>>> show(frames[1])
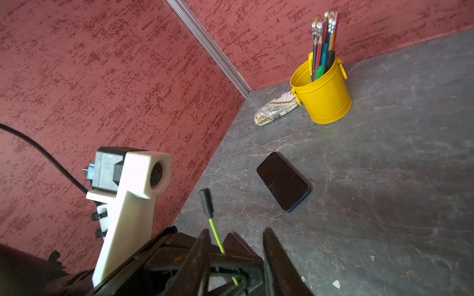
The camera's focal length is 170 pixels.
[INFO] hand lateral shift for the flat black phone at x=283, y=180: Right 0.110 metres.
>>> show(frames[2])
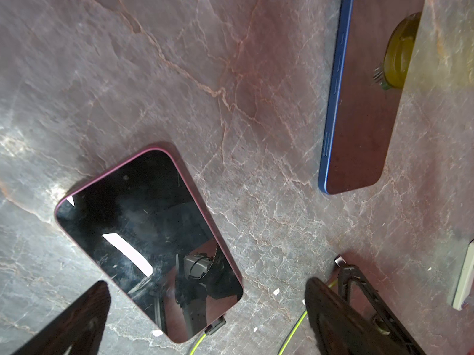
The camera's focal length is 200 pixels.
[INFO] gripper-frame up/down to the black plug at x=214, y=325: Down 0.104 metres.
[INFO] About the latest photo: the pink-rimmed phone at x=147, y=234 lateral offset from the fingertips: Left 0.040 metres.
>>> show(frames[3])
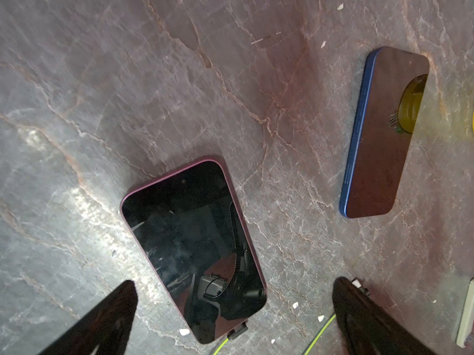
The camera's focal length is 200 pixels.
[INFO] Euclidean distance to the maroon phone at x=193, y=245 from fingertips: 0.065 metres.
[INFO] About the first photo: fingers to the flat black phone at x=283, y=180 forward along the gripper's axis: 0.242 metres.
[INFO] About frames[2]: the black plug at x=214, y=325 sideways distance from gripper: Right 0.006 metres.
